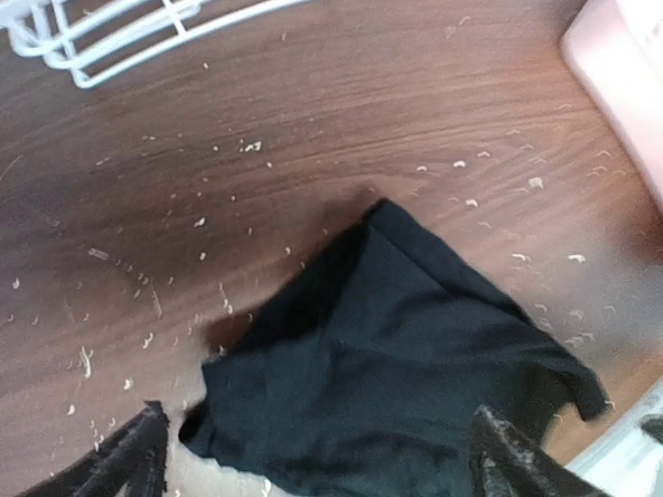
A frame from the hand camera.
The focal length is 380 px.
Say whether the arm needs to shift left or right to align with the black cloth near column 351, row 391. For the black cloth near column 351, row 391, it's right.
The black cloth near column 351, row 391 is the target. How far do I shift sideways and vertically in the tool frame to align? Move 1.8cm right and 7.1cm down.
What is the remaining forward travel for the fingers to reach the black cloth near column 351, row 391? 7.9cm more.
